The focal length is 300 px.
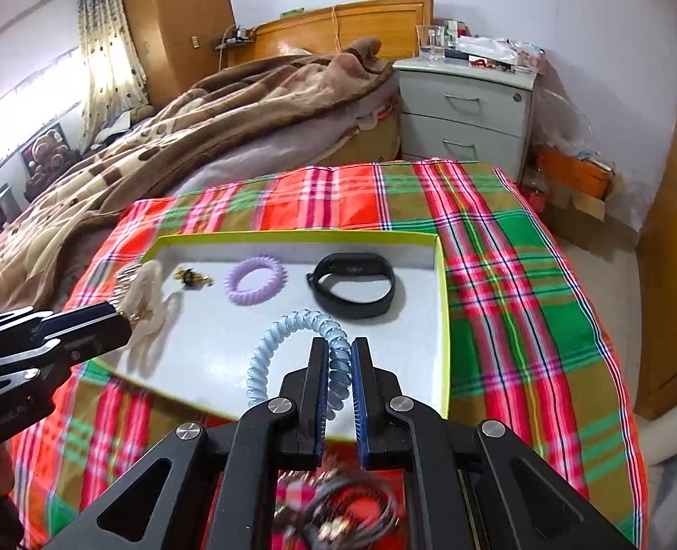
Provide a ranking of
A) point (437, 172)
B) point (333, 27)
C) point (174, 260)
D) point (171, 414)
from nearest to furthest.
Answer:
point (171, 414)
point (174, 260)
point (437, 172)
point (333, 27)

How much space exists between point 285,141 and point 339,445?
1.995 ft

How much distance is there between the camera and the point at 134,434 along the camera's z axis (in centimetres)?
16.1

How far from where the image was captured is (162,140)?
76.3 cm

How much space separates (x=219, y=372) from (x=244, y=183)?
0.897 feet

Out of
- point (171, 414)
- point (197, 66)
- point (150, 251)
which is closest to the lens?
point (171, 414)

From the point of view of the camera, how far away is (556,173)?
756 mm

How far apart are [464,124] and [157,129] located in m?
1.07

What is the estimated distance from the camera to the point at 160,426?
16.6 cm

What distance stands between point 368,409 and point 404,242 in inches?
6.56

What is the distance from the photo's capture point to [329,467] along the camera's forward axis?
143 mm

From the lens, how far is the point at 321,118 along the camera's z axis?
2.085 ft

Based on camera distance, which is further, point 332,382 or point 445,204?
point 445,204

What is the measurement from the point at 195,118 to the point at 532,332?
3.725 ft

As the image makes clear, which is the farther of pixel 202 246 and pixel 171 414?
pixel 202 246

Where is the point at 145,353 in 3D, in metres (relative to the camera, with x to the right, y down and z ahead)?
(-0.165, 0.068, 0.209)

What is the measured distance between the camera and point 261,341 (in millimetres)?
130

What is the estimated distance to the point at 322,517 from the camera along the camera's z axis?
0.400ft

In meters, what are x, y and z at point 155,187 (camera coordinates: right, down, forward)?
(-0.366, -0.175, 0.497)

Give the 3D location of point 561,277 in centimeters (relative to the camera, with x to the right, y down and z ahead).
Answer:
(19.5, 0.2, 20.6)

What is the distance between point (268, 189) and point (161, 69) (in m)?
2.02

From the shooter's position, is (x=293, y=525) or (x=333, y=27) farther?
(x=333, y=27)

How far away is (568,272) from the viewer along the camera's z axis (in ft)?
0.68
